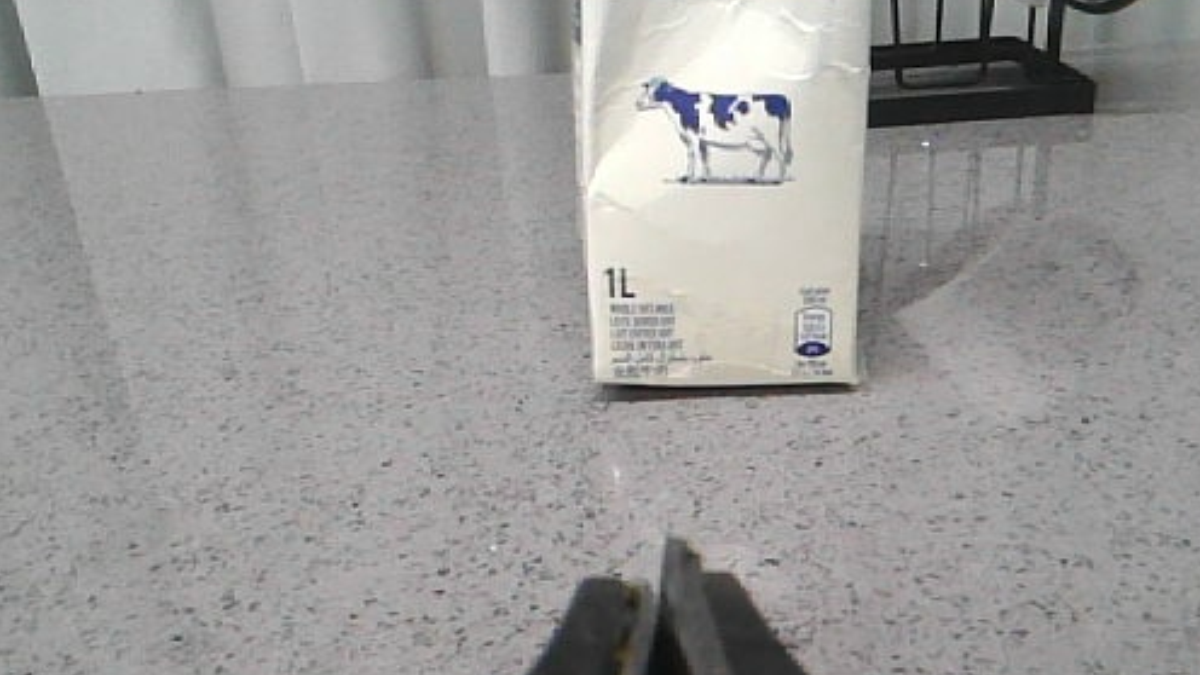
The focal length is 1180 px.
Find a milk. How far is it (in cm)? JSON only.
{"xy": [722, 192], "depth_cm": 30.4}
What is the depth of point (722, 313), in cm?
31.8
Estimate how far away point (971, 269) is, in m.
0.41
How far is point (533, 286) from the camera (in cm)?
41.8
